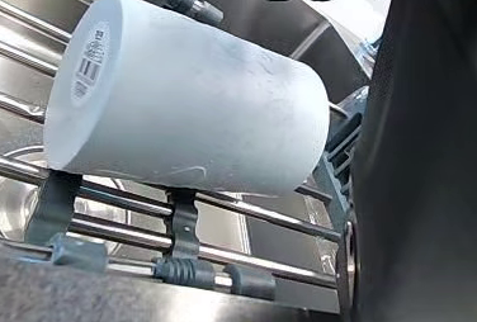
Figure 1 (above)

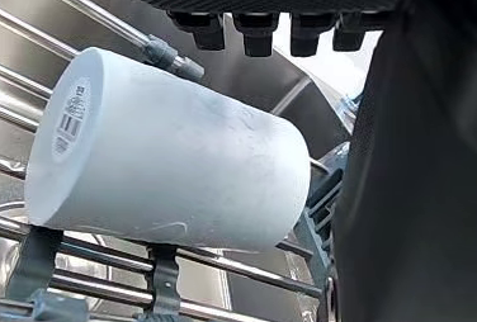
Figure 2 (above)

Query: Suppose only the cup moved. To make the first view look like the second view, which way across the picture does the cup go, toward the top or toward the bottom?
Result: toward the bottom
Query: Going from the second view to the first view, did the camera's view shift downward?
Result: yes
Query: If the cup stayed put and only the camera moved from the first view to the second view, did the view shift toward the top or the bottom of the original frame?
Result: the top
